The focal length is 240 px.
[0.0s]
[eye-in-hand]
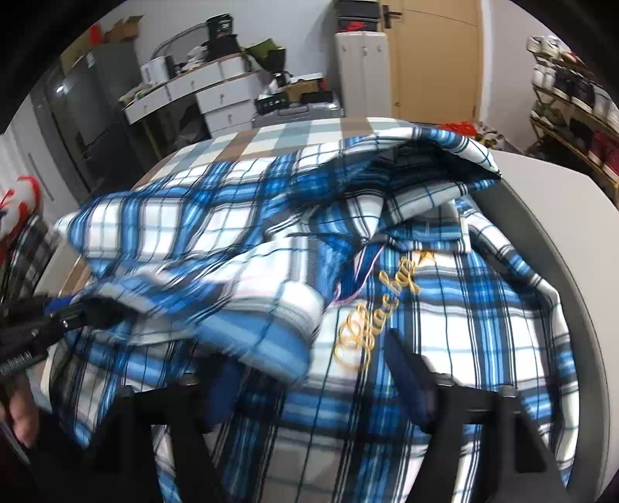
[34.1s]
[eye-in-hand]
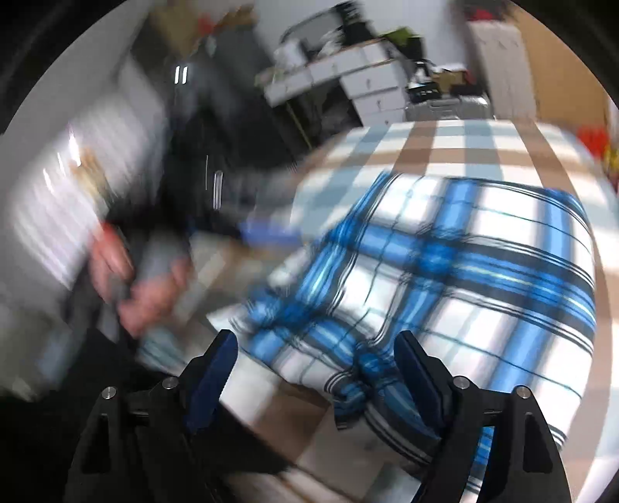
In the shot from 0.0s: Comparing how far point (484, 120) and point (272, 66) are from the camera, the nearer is point (272, 66).
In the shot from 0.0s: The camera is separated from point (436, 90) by 1.26 m.
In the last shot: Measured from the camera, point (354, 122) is 1.41 m away.
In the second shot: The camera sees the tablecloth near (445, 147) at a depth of 0.33 m.
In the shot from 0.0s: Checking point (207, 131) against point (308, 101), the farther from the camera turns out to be point (207, 131).
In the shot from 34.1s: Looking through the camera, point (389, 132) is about 0.45 m away.
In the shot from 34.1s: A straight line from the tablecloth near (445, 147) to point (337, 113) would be 1.39 m long.
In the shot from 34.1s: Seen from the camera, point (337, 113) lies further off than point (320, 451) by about 1.26 m.
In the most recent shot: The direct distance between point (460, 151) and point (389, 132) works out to 0.20 m.
